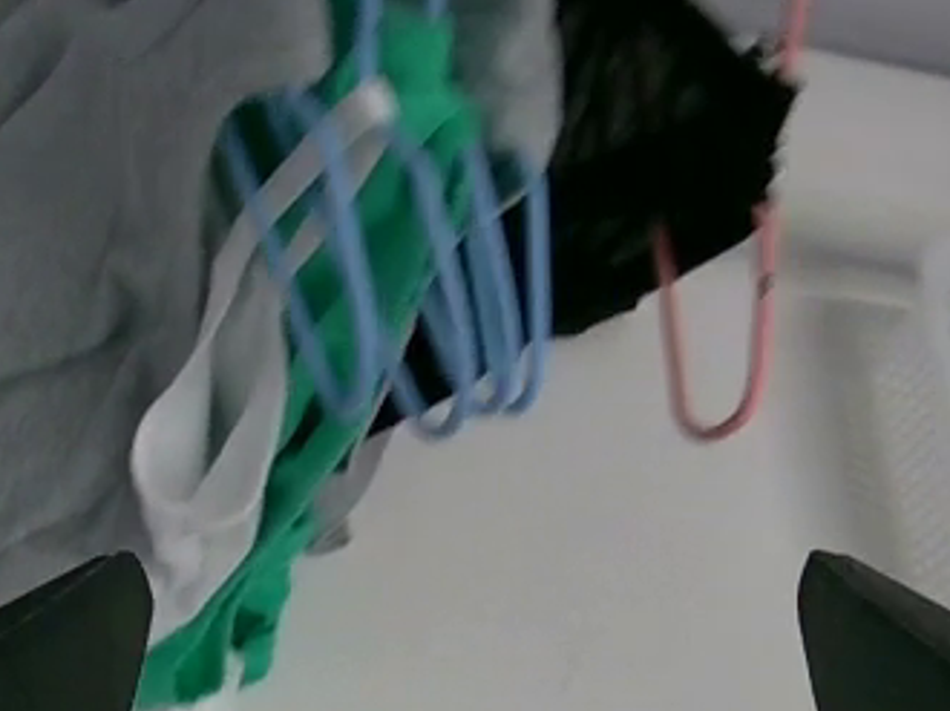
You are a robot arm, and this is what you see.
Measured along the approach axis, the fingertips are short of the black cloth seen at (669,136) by 218mm.
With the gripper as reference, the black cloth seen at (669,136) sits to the right.
